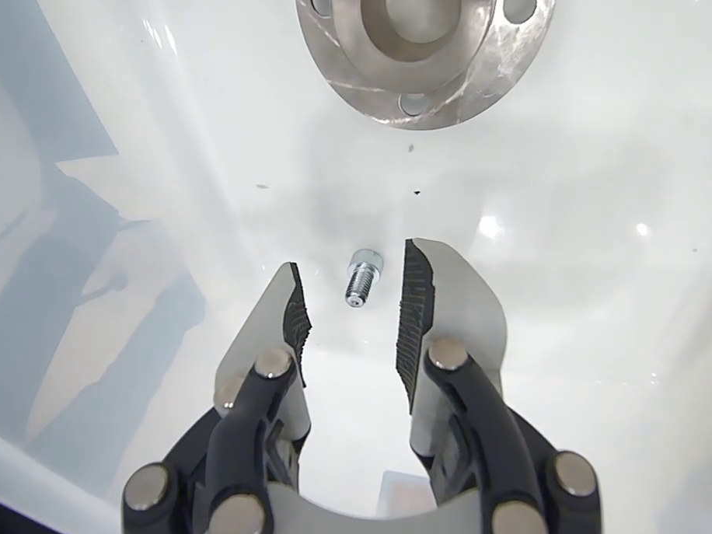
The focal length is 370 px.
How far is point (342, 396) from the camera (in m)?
0.21
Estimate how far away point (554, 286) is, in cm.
13.4
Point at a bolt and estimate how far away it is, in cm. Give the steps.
Location: (359, 282)
Endpoints: (348, 305), (373, 250)
Size in the image = sqrt((373 - 348)^2 + (305 - 250)^2) = 60 px
Actual size ≈ 2.3 cm
Depth = focal length * actual size / size in the image = 370 * 2.3 / 60 = 14.2 cm
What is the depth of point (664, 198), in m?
0.10
